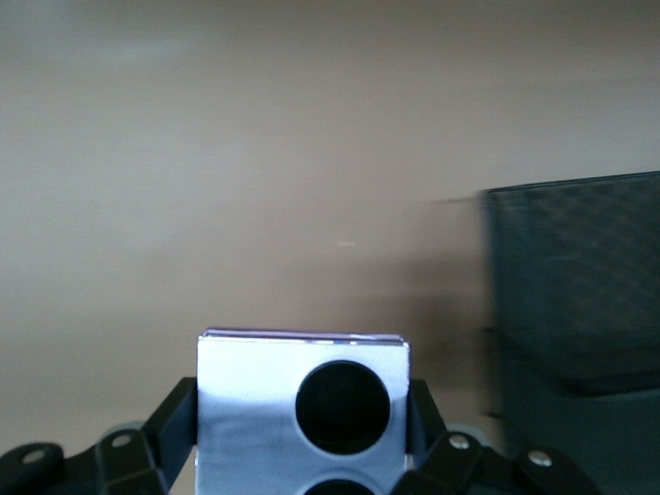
Check whether the camera can see a lilac-white phone. Reply YES or NO.
YES

Find the distance between the spot at pixel column 111, row 52 and the spot at pixel column 372, row 305. (Unit: mm) A rough figure will do. Answer in a sentence.
The spot at pixel column 111, row 52 and the spot at pixel column 372, row 305 are 339 millimeters apart.

